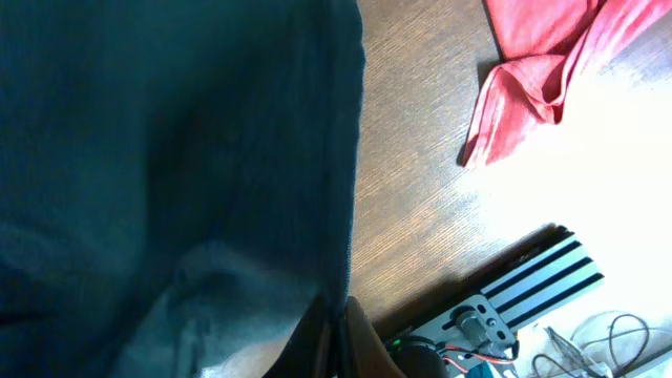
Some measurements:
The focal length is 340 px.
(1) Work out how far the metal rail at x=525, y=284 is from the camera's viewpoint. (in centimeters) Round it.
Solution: It's roughly 33 cm from the lens.
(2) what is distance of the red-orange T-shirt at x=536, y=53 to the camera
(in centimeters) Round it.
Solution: Somewhere near 29 cm.
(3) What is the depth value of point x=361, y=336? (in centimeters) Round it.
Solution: About 7 cm.
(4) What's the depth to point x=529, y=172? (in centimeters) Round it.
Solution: About 32 cm from the camera.
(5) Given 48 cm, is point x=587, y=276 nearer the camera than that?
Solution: yes
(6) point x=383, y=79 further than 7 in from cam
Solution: yes
